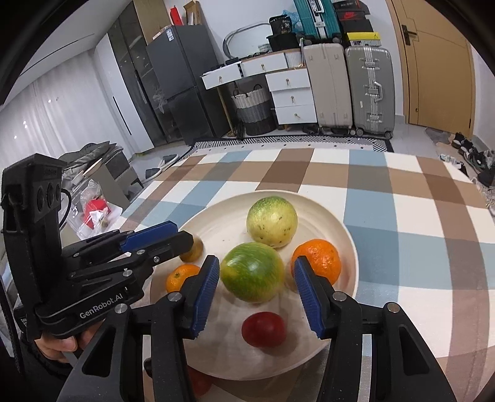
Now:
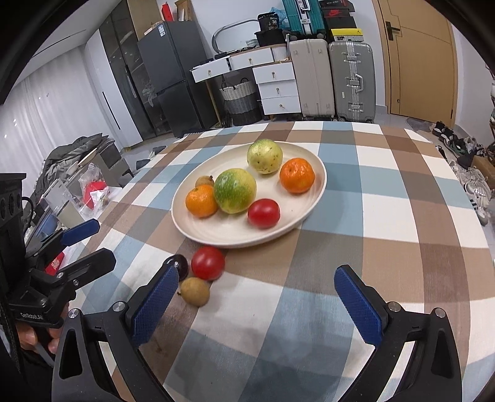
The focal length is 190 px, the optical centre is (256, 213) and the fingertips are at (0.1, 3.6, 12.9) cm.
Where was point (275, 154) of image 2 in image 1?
[287, 226]
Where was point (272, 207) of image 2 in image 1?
[275, 326]
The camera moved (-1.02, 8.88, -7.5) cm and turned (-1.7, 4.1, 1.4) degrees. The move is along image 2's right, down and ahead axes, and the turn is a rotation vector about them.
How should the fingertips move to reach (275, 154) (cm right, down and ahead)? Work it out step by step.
Same point in image 1: (287, 226)
Lens distortion: small
Without the rotation = (287, 226) rotated by (1.7, -4.1, -1.4) degrees = (273, 220)
Disparity in y = 220 - 154 = 66 px
Pixels from centre = 220 - 213 = 7 px
Depth = (focal length * move down - pixels from centre * move ahead) / disparity = (190 * 8.88 - 7 * (-7.5)) / 66 = (1687.2 - (-52.5)) / 66 = 1739.7 / 66 = 26.4 cm
Right of the camera ≈ 2.8 cm
Down from the camera ≈ -8.6 cm
From the fingertips = (right, down, depth) - fingertips = (2.8, -8.6, 26.4) - (0.1, 3.6, 12.9) = (2.7, -12.2, 13.5) cm
Would closing now pinch that exact spot? no
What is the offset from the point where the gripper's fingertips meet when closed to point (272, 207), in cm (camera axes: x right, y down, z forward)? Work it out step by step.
Same point in image 1: (275, 326)
Lens distortion: too large to triangulate
Depth by eye ≈ 20.1 cm
Right of the camera = (x - centre x) * depth / focal length = (272 - 256) * 20.1 / 190 = 1.7 cm
Down from the camera = (y - centre y) * depth / focal length = (207 - 213) * 20.1 / 190 = -0.6 cm
From the fingertips = (right, down, depth) - fingertips = (1.7, -0.6, 20.1) - (0.1, 3.6, 12.9) = (1.6, -4.2, 7.2) cm
Would closing now pinch that exact spot? no
